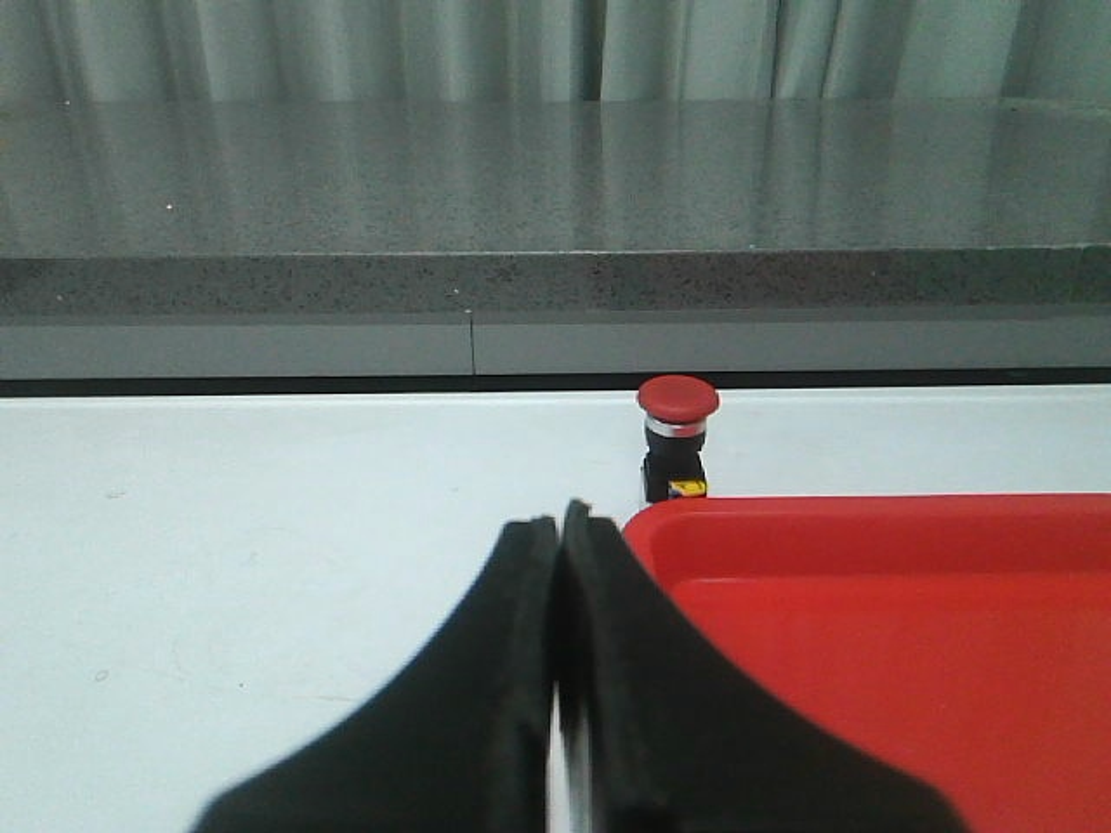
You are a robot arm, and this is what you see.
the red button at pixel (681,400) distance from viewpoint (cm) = 39
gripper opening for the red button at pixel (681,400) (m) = 0.04
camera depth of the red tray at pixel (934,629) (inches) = 14
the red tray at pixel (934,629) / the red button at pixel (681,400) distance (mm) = 144
